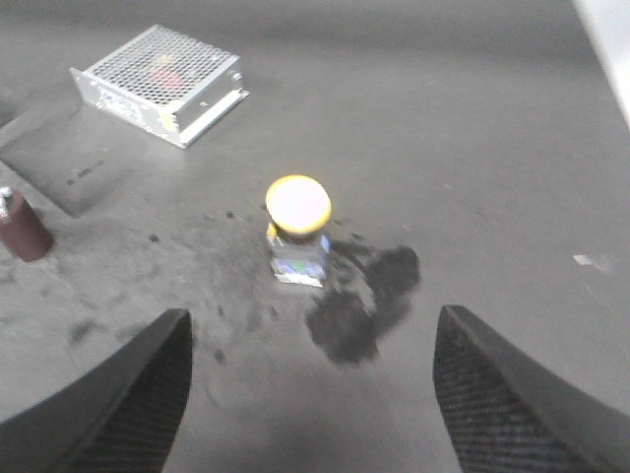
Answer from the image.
Give me the width of the yellow button, please.
a. 1.4 cm b. 3.9 cm c. 6.4 cm d. 2.3 cm
b.
Report the depth value at the yellow button.
a. 19.1 cm b. 79.0 cm c. 30.6 cm d. 49.2 cm
c.
